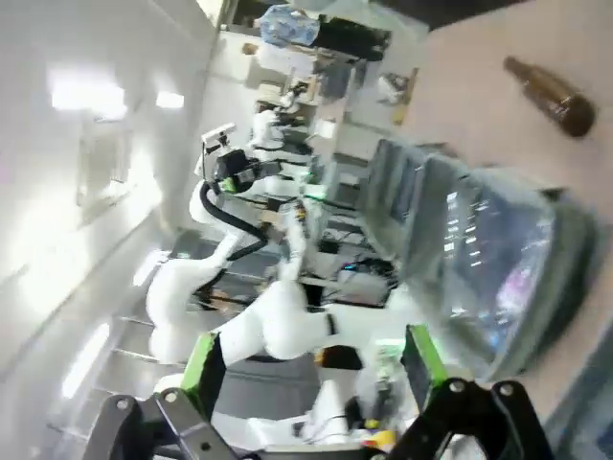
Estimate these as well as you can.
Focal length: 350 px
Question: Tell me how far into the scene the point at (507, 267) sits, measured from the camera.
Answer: 422 mm

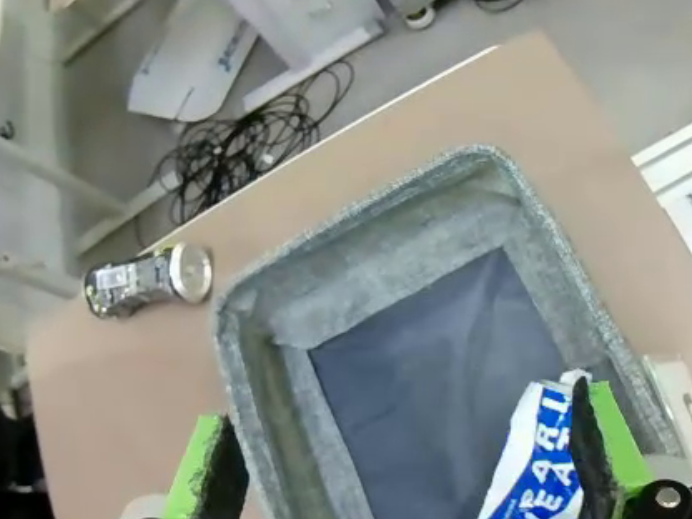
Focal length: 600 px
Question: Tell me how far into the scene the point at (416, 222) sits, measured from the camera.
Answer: 404 mm

